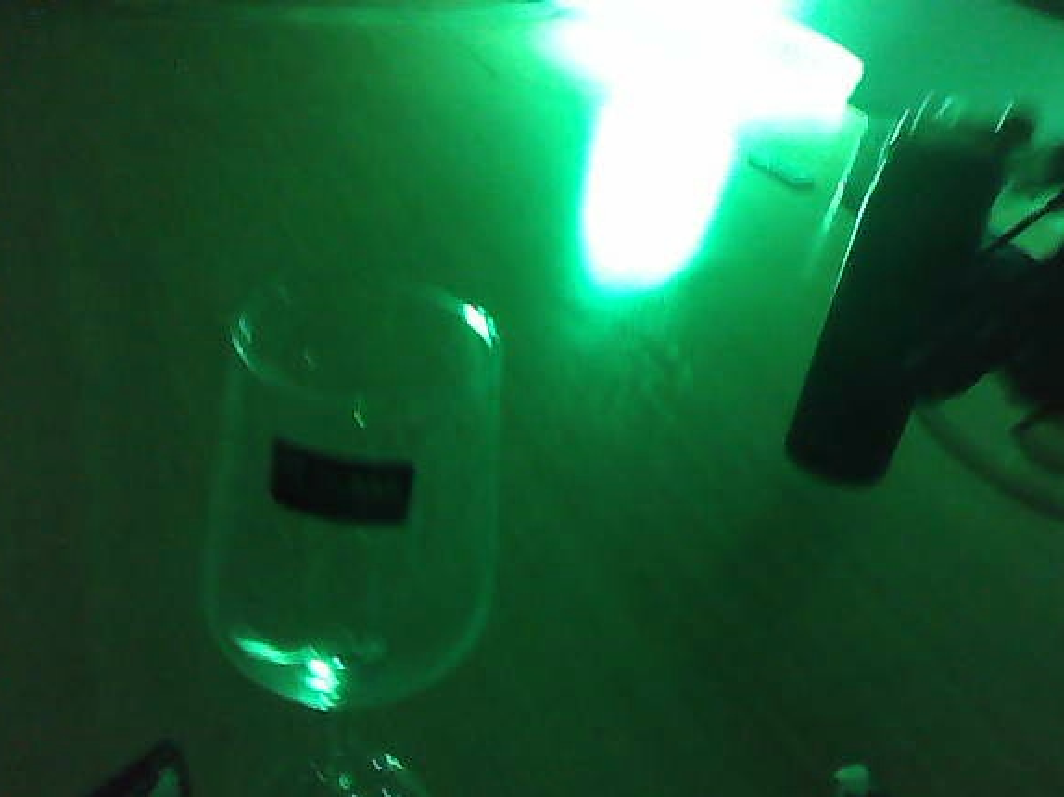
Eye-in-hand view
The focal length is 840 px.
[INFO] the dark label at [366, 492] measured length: 0.029 metres
